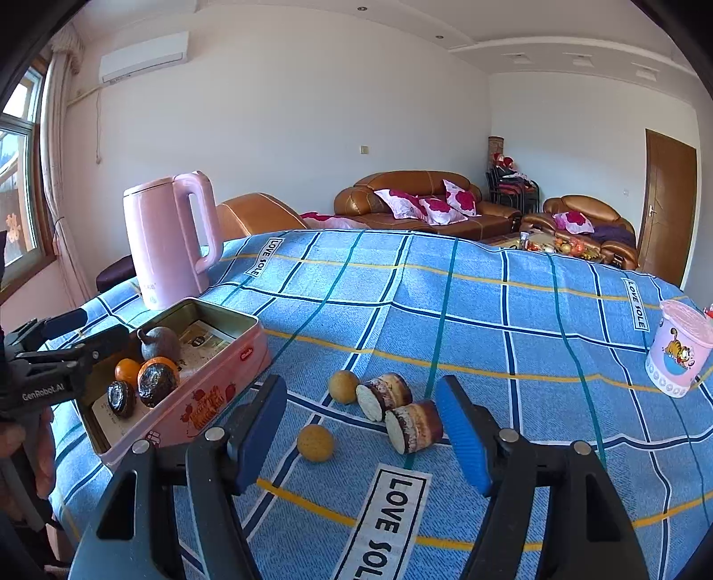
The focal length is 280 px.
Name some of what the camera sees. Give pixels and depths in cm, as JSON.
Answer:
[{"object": "blue cloth", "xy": [535, 312], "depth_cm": 29.5}]

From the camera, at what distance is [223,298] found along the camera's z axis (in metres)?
0.389

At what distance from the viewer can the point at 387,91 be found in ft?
7.652

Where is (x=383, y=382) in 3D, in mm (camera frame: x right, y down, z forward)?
(17, 55, 194)

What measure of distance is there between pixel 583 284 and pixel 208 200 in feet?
1.880

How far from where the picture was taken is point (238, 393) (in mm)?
224

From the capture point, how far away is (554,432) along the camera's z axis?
15.7 cm

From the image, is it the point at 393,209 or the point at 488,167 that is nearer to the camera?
the point at 393,209

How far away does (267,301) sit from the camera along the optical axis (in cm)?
37.5

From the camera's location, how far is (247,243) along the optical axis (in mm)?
499

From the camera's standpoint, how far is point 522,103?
275.3 centimetres

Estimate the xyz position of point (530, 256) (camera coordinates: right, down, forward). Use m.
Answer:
(0.255, -0.076, 0.347)

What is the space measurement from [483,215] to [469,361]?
3061mm

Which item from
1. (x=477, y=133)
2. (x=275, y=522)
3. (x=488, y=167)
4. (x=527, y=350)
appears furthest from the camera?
(x=488, y=167)

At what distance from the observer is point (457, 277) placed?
351 mm

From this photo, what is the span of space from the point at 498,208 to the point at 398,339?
3401 millimetres

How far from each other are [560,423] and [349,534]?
17.8 centimetres

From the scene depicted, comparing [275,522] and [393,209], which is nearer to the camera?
[275,522]
